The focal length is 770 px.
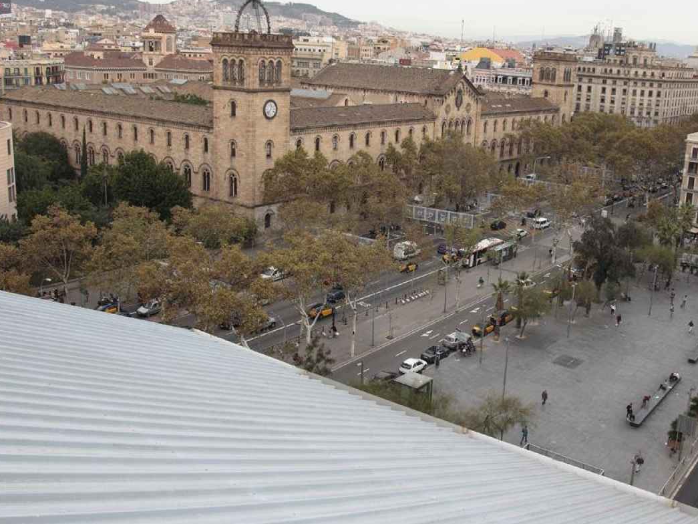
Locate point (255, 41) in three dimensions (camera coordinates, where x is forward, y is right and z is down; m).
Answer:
(75.20, -9.09, -21.57)

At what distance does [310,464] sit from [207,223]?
49080 mm

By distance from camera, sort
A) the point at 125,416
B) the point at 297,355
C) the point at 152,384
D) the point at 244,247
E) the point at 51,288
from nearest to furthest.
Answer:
the point at 125,416
the point at 152,384
the point at 297,355
the point at 51,288
the point at 244,247

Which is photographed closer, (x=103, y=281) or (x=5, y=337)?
(x=5, y=337)

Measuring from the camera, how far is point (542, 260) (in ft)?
252

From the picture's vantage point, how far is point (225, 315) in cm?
4227

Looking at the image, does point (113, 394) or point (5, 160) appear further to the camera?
point (5, 160)

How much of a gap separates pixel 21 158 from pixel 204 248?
3529 cm

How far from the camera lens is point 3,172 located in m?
63.8

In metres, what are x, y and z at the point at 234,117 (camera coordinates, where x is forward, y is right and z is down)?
(78.09, -11.48, -14.59)

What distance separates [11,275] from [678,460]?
38820 millimetres

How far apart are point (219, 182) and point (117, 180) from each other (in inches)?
410

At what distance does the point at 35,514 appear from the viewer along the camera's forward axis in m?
8.76

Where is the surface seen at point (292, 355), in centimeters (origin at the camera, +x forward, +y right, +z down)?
(4551, -325, 546)

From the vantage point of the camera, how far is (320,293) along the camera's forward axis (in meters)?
63.4

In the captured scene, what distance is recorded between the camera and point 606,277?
6192cm

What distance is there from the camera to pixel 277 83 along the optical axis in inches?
3090

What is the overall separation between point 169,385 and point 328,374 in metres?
27.4

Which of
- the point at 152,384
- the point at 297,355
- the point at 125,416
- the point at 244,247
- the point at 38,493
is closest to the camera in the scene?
the point at 38,493

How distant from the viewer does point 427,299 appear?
64242 millimetres

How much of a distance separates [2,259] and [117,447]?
4182 centimetres

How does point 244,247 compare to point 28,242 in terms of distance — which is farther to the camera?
point 244,247

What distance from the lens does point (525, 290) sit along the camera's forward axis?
186ft
